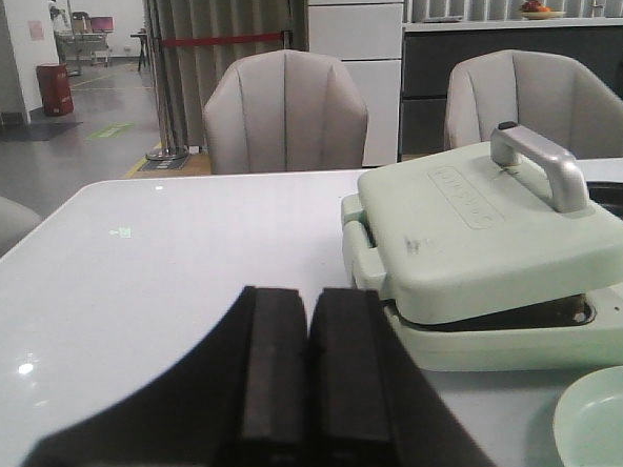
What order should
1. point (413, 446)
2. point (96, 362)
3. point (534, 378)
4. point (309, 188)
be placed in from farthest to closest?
point (309, 188)
point (96, 362)
point (534, 378)
point (413, 446)

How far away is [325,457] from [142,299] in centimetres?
49.4

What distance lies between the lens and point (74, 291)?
550 mm

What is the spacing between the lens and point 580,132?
133.3cm

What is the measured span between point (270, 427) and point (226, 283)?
49.0cm

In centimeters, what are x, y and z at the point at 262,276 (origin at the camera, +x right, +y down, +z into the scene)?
(-5.4, 4.7, 57.1)

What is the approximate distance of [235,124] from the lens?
1.540 metres

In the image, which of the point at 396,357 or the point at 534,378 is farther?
the point at 534,378

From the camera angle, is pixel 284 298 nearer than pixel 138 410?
No

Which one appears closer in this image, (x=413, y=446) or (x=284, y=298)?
(x=413, y=446)

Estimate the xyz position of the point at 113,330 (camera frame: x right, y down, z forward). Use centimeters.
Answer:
(-18.1, 8.9, 48.0)

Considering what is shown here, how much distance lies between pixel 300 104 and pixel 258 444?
1563 millimetres

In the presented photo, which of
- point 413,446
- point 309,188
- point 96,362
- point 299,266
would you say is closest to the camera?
point 413,446

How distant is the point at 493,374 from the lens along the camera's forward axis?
40.8cm

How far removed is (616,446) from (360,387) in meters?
0.330

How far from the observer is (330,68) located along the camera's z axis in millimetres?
1546

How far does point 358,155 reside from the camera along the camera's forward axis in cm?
151.4

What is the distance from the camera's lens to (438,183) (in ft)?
1.568

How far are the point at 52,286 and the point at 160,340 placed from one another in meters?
0.178

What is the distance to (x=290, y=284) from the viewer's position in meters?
0.549

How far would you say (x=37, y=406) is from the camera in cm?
39.2

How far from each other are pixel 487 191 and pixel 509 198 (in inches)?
0.91

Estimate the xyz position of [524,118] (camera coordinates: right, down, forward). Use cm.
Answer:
(56.9, -30.8, 137.2)
